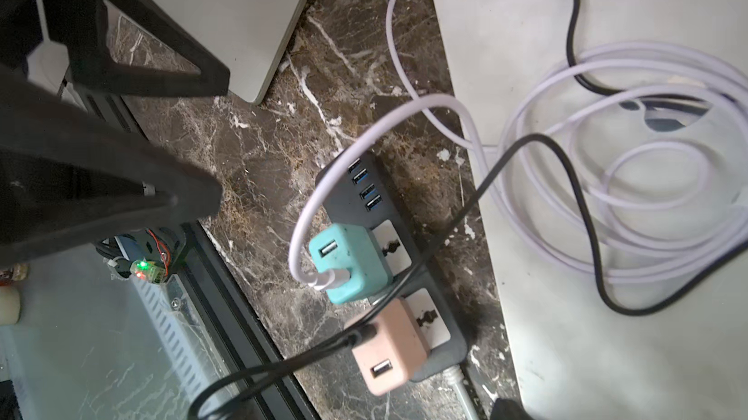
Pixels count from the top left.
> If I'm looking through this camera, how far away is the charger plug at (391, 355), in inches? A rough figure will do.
About 6 inches.
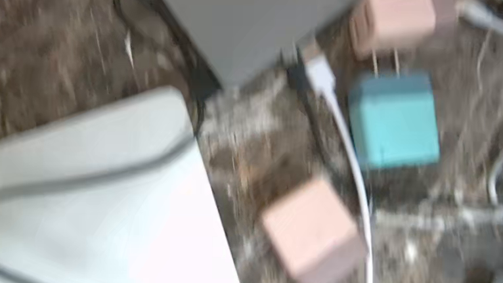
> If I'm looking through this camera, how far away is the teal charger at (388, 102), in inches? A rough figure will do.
About 9 inches.
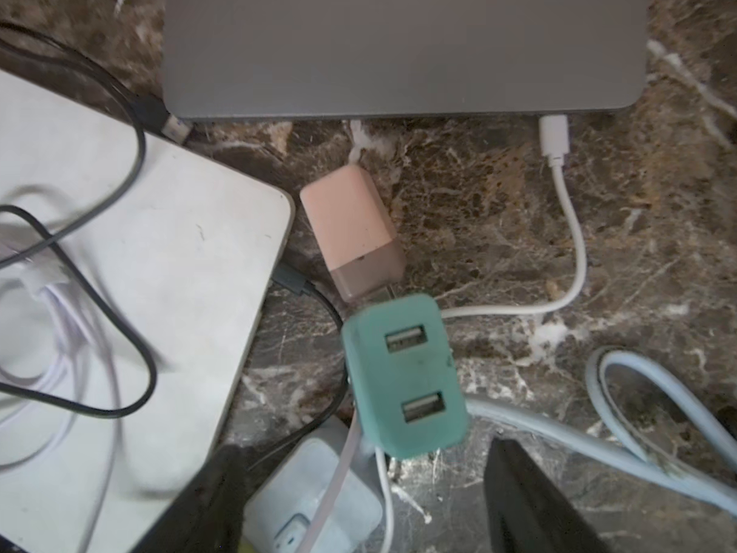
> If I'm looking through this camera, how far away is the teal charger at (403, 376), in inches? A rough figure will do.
About 6 inches.
